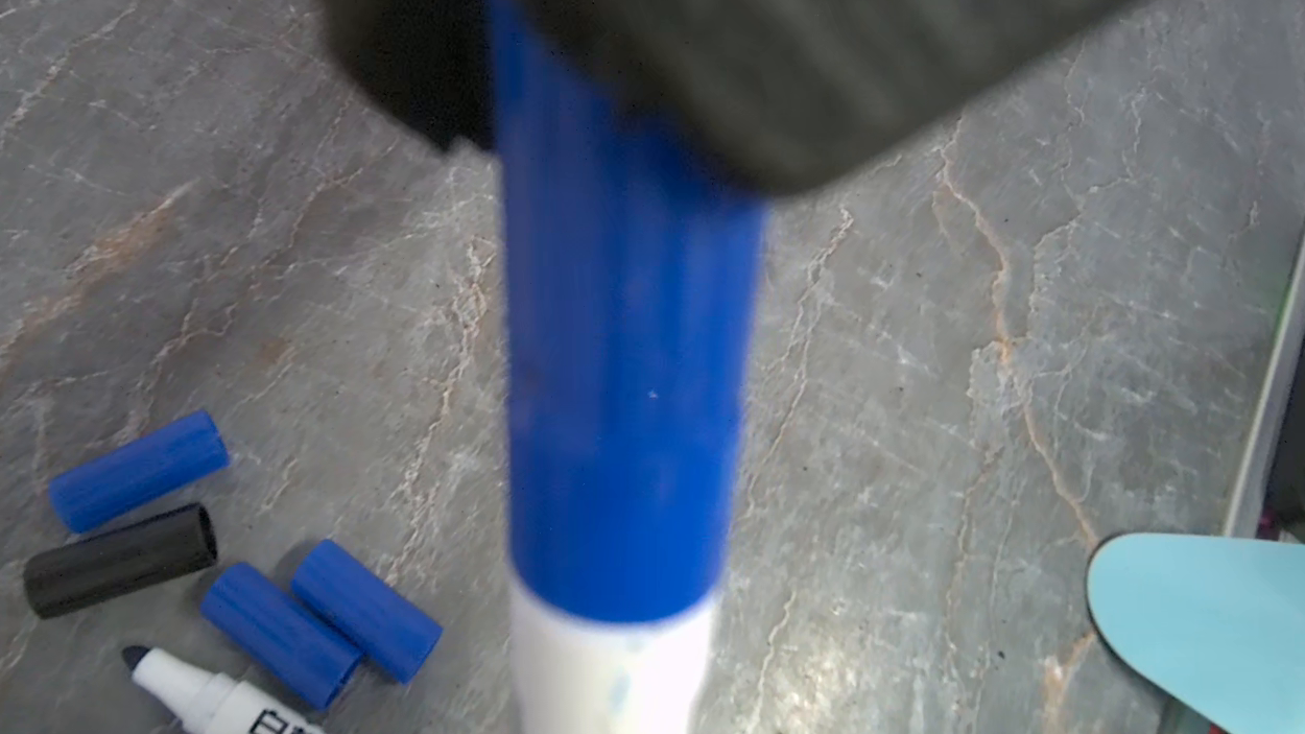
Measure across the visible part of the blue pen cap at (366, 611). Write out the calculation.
Physical size ≈ 3.4 cm
Endpoints: (303, 562), (425, 658)
Apparent size = √((425 − 303)² + (658 − 562)²) = 155 px
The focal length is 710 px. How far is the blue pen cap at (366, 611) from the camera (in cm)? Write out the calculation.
Depth = focal length × physical size ÷ apparent size = 710 × 3.4 ÷ 155 = 15.6 cm
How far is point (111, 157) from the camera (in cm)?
19.8
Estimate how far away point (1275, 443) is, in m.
0.25
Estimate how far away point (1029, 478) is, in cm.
22.1
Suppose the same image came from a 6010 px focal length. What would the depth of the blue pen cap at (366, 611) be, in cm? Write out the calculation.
Depth = focal length × physical size ÷ apparent size = 6010 × 3.4 ÷ 155 = 131.8 cm
